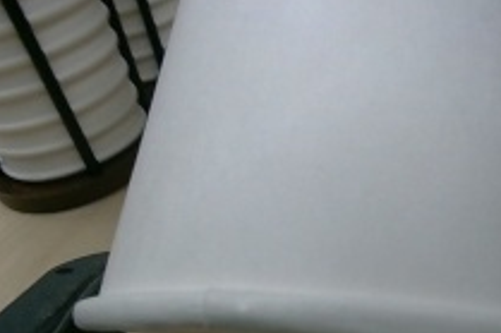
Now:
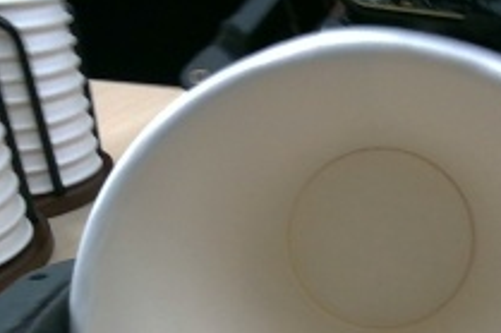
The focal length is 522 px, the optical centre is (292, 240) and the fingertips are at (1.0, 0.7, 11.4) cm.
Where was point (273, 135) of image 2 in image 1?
out of view
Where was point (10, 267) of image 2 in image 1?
[130, 153]
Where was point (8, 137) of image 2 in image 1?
[113, 19]
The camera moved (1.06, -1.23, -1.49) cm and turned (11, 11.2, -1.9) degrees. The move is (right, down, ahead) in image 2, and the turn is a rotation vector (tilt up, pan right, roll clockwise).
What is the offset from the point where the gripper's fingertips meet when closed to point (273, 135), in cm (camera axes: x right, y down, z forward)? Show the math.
Same point in image 1: out of view, so can't triangulate
Depth ≈ 7.3 cm
Right of the camera = (x - centre x) × depth / focal length = (273 - 292) × 7.3 / 522 = -0.3 cm
Down from the camera = (y - centre y) × depth / focal length = (135 - 240) × 7.3 / 522 = -1.5 cm
Offset = (right, down, depth) - fingertips = (-0.3, -1.5, 7.3) - (1.0, 0.7, 11.4) = (-1.3, -2.2, -4.1) cm
Between the fingers? no
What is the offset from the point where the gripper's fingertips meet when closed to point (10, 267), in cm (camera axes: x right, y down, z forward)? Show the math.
Same point in image 1: (130, 153)
Lens distortion: small
Corrected for the turn = (130, 153) rotated by (-11, -11.2, 1.9) degrees = (14, 244)
Shift in y = 244 - 267 = -23 px
Pixels from centre = 244 - 240 = 4 px
Depth = (focal length × move down - pixels from centre × move ahead) / shift = (522 × (-1.23) - 4 × (-1.49)) / (-23) = (-642.06 - (-5.96)) / (-23) = -636.1 / (-23) = 27.7 cm
Right of the camera = (x - centre x) × depth / focal length = (10 - 292) × 27.7 / 522 = -15.0 cm
Down from the camera = (y - centre y) × depth / focal length = (267 - 240) × 27.7 / 522 = 1.4 cm
Offset = (right, down, depth) - fingertips = (-15.0, 1.4, 27.7) - (1.0, 0.7, 11.4) = (-16.0, 0.7, 16.3) cm
Between the fingers? no
